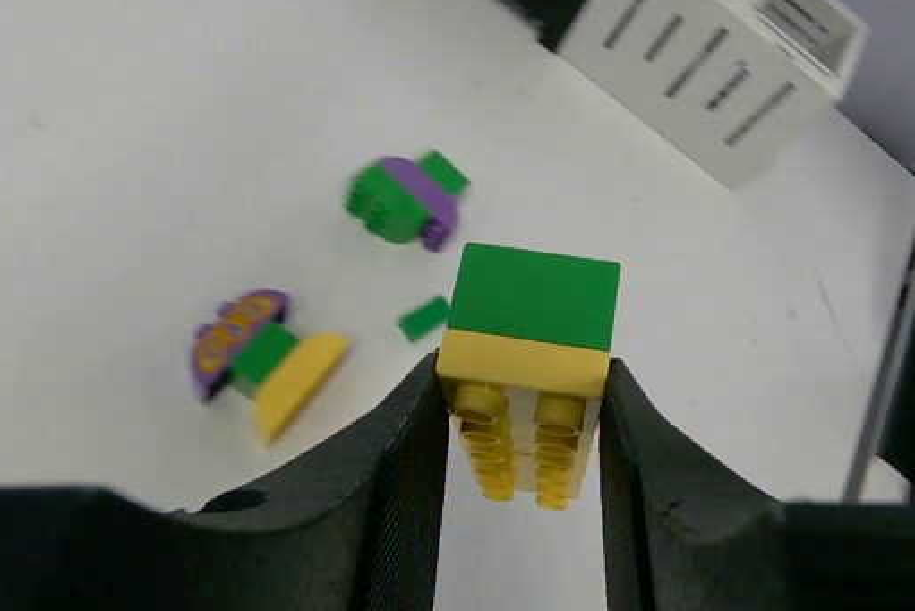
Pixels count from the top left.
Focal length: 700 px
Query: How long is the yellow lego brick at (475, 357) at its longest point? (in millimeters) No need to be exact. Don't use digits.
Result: Thirty-one millimetres
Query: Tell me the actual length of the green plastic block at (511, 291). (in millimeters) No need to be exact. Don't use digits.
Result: Thirty-one millimetres
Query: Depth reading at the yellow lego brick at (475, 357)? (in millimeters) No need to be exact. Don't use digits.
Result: One hundred twenty-nine millimetres
